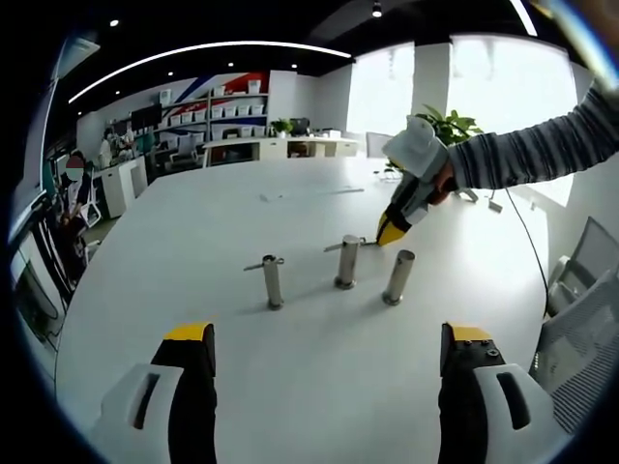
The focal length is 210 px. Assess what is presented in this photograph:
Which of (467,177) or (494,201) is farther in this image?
(494,201)

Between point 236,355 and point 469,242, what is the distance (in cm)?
46.7

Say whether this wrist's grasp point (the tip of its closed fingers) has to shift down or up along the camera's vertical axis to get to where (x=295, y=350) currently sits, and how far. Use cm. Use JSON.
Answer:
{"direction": "down", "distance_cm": 4.7}

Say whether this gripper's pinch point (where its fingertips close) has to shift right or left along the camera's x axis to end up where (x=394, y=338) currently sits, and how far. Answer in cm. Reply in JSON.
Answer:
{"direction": "right", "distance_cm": 6.9}

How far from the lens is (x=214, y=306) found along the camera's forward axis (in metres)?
0.198

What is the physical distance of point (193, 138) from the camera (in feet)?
11.836

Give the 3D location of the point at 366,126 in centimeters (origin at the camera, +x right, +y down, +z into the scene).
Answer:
(84.3, -214.7, 352.6)

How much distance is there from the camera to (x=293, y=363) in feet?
0.505

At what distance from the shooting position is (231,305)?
20.4 centimetres

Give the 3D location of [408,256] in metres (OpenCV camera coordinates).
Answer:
(0.088, 0.021, 0.198)

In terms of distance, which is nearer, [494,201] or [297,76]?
[494,201]

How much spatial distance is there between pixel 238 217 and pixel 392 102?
3.566 m

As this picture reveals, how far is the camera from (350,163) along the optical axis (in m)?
1.024

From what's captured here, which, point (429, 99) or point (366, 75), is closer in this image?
point (429, 99)

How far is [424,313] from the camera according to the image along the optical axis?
0.686 feet

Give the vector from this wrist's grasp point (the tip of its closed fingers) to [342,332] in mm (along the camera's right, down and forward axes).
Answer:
(17, 37, 73)

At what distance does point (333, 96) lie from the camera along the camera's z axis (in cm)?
418.4

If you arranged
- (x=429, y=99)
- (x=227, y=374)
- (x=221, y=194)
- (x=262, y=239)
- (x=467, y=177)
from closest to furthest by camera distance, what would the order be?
(x=227, y=374), (x=467, y=177), (x=262, y=239), (x=221, y=194), (x=429, y=99)

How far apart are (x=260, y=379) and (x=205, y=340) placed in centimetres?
9.2

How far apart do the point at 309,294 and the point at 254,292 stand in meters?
0.066

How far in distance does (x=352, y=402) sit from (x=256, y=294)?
6.20 inches

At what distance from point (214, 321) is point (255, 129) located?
5111 mm

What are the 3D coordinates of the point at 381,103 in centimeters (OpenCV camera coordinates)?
(105.6, -238.0, 302.3)

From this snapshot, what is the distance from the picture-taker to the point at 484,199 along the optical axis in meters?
0.760

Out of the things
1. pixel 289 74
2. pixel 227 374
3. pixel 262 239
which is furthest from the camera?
pixel 289 74

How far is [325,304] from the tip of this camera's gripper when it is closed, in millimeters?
107

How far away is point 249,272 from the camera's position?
0.256 metres
